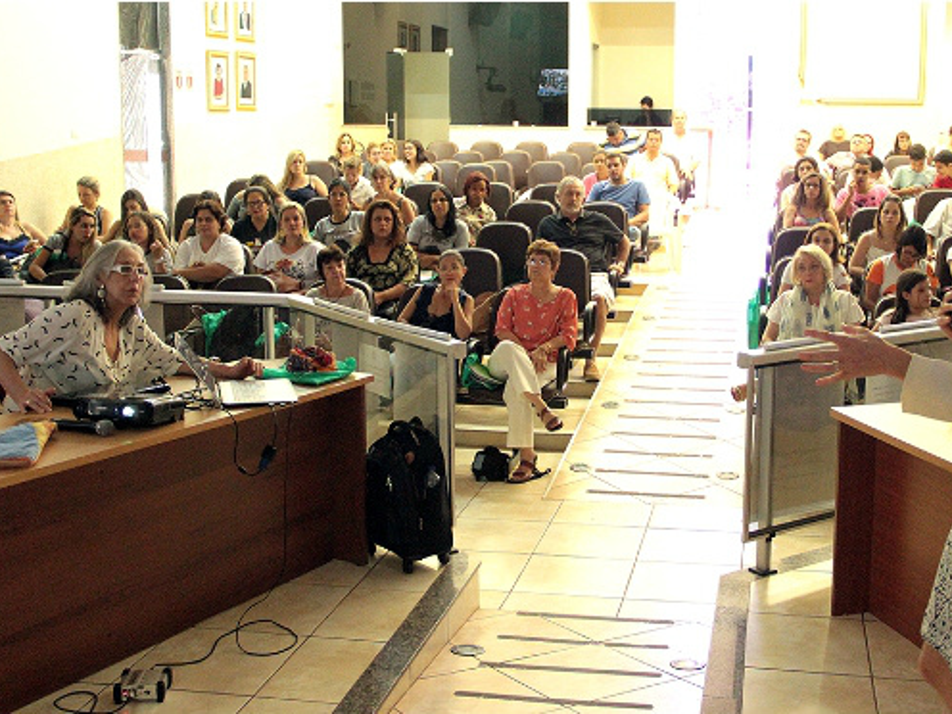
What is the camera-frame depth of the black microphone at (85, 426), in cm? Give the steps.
Opposite edges: (55, 425), (115, 428)
Physical size across the line of sight ~ 17.8 cm
Size in pixels = sqrt((115 - 55)**2 + (428 - 425)**2) = 60 px
Focal length ~ 1280 px
Depth = focal length * physical size / size in pixels = 1280 * 17.8 / 60 = 379.7 cm
